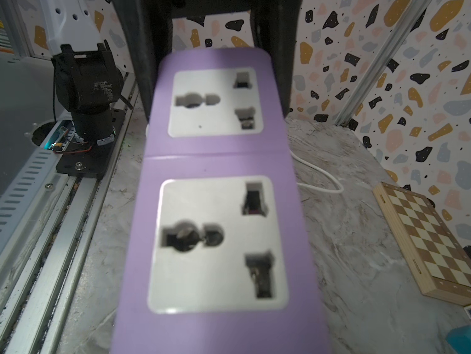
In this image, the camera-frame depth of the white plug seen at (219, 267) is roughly 5.0 centimetres.
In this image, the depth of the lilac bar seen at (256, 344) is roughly 4.3 centimetres.
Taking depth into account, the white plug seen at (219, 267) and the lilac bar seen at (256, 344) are 1.6 centimetres apart.
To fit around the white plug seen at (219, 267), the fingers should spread 3.1 centimetres.
